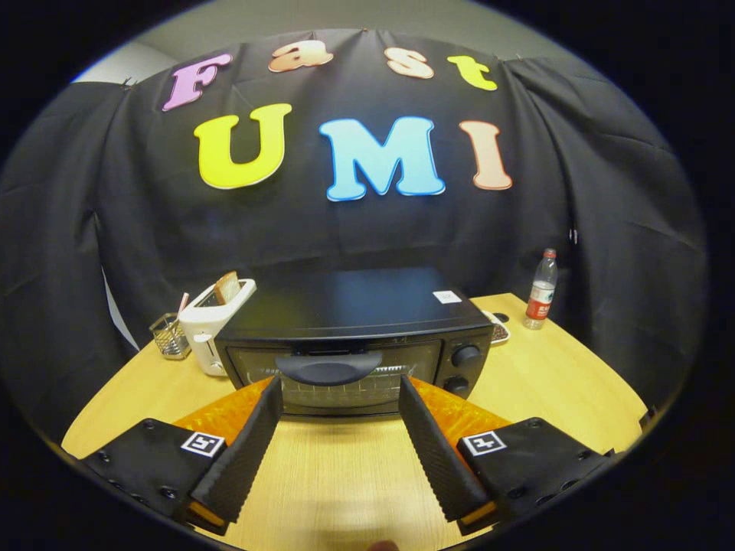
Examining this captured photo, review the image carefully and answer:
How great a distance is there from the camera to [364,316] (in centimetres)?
27.8

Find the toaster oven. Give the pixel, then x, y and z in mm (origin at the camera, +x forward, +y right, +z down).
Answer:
(354, 337), at (236, -12, 69)

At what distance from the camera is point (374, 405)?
27.2cm

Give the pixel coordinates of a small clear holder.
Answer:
(169, 337)

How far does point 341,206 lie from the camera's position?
0.69 metres

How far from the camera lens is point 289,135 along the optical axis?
1.951 ft

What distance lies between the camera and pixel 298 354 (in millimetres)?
234

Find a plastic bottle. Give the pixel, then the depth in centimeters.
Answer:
(540, 291), 46.7 centimeters

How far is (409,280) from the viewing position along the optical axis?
39.7 cm

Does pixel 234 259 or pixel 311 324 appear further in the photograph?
pixel 234 259

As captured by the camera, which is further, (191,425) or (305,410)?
(305,410)

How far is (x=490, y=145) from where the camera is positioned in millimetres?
678

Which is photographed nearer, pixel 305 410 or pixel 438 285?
pixel 305 410

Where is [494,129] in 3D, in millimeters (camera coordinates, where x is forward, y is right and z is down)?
(654, 484, -612)

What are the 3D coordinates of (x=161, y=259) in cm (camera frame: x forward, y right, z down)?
(62.4, -70.3, -7.0)

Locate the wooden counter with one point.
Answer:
(339,474)

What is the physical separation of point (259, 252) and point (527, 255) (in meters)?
0.94

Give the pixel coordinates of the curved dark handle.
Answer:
(328, 369)

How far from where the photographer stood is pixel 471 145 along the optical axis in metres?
0.68

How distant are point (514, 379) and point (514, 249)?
2.105ft

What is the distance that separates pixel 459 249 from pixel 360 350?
2.136 ft

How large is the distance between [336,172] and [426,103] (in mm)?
448

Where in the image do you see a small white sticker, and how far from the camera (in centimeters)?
[446,297], 32.4 centimeters
